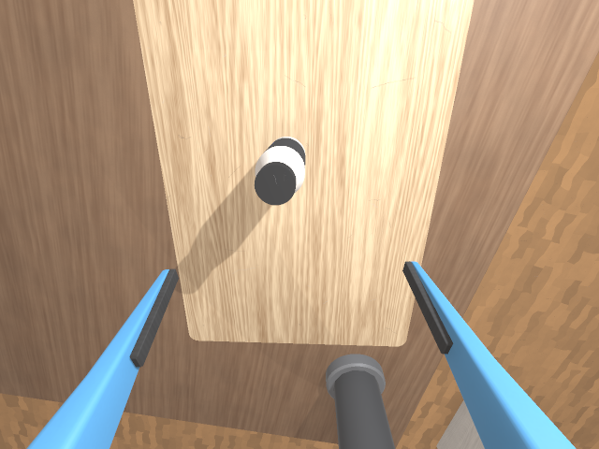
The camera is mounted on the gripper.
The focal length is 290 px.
Prompt: Which is nearest the camera out of the spot at (416,447) and the bottle at (278,174)?
Response: The bottle at (278,174).

Prompt: Camera-wise, the spot at (393,165) or the spot at (560,258), which is closer?
Response: The spot at (393,165).

Prompt: Does the spot at (250,14) appear closer to the camera than the spot at (330,318) in this picture? Reply YES or NO.
Response: YES.

Prompt: How far away from the viewer does the spot at (468,23) sit, in cm? No need to be exact.
Response: 28 centimeters.

Prompt: Find the depth of the spot at (396,283). (Unit: cm) No need to be exact.
Response: 39 centimeters.

Prompt: So how far is the spot at (468,23) from the bottle at (278,174), in cm? No need to be exact.
Response: 25 centimeters.

Prompt: Distance, the spot at (416,447) to the spot at (250,14), in cm? No need to be exact.
Response: 228 centimeters.

